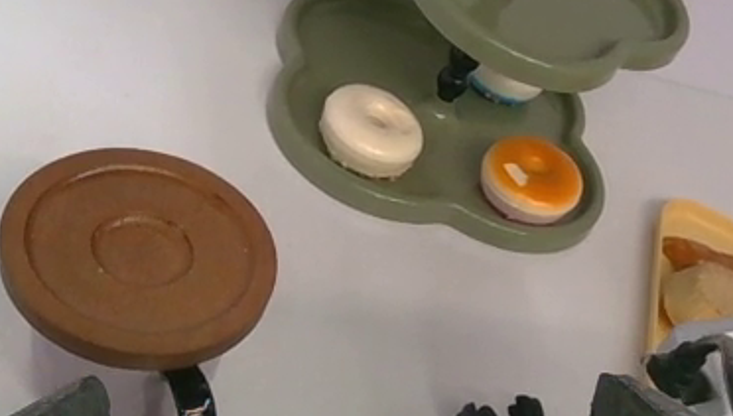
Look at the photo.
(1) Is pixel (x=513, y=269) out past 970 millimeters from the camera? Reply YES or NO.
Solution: NO
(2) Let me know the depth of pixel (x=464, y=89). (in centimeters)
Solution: About 64.1 centimeters from the camera.
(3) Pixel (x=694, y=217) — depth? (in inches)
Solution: Roughly 26.0 inches from the viewpoint.
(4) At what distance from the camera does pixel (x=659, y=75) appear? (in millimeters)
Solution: The camera is 821 millimeters from pixel (x=659, y=75).
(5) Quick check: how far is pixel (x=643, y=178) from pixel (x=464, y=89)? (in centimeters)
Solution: They're about 17.2 centimeters apart.
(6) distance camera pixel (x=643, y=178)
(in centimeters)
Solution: It's about 69.1 centimeters away.
